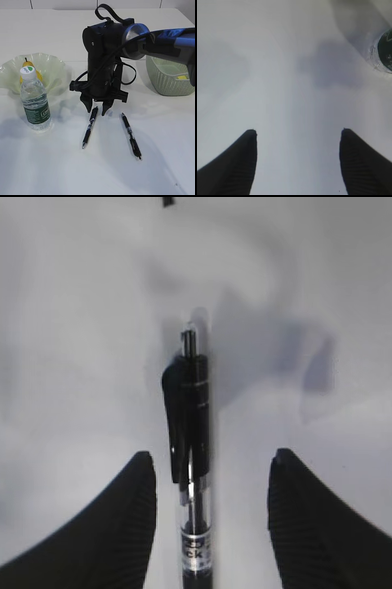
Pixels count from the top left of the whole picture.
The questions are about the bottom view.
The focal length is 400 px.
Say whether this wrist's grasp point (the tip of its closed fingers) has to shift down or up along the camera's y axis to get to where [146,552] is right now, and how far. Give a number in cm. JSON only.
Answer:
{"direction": "down", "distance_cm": 2.1}

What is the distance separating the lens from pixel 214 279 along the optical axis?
131mm

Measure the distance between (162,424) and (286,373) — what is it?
0.160 ft

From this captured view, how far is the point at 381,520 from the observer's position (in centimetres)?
15.2

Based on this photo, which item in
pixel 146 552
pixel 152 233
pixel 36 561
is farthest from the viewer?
pixel 152 233

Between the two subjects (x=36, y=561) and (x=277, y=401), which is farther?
(x=277, y=401)

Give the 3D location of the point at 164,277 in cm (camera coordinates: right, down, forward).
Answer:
(-1.0, -3.8, 13.3)

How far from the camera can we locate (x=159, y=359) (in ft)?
0.465

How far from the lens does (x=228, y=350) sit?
0.453 ft

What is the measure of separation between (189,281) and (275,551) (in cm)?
8.6

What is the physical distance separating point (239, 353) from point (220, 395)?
0.056ft

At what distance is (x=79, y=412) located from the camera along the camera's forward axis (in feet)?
0.499

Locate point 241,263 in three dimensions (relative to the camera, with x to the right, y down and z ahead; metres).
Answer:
(0.015, -0.042, 0.128)

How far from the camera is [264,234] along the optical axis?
0.125 metres

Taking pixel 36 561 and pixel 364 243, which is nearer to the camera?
pixel 36 561

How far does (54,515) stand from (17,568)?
0.108 metres

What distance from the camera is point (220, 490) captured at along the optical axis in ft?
0.512

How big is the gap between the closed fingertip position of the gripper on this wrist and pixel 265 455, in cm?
3.5

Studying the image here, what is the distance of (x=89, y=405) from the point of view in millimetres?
151

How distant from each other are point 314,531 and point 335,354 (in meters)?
0.074

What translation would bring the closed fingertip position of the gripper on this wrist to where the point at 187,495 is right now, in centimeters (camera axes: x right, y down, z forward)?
(-0.7, 1.6, 2.6)

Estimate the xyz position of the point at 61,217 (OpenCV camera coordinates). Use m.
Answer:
(-0.043, -0.057, 0.130)

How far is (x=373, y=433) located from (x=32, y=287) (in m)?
0.129

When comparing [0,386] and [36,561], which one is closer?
[36,561]

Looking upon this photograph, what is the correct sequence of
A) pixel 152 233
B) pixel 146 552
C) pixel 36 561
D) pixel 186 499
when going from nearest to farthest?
pixel 36 561
pixel 146 552
pixel 152 233
pixel 186 499

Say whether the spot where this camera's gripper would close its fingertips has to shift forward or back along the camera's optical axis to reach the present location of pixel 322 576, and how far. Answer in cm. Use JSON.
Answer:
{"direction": "back", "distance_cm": 5.1}

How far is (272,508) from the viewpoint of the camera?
0.365 ft
